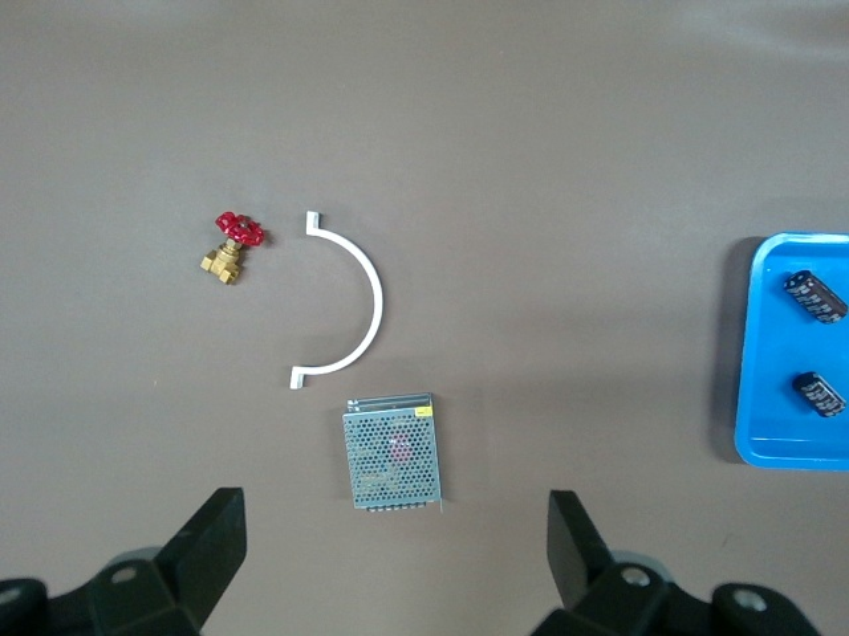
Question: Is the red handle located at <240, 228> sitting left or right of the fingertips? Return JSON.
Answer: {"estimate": "left"}

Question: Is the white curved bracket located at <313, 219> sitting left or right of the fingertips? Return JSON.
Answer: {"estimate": "left"}

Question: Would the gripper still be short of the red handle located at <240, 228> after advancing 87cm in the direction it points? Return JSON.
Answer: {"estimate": false}

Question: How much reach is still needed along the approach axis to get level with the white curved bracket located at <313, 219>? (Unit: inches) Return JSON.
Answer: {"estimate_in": 16.0}

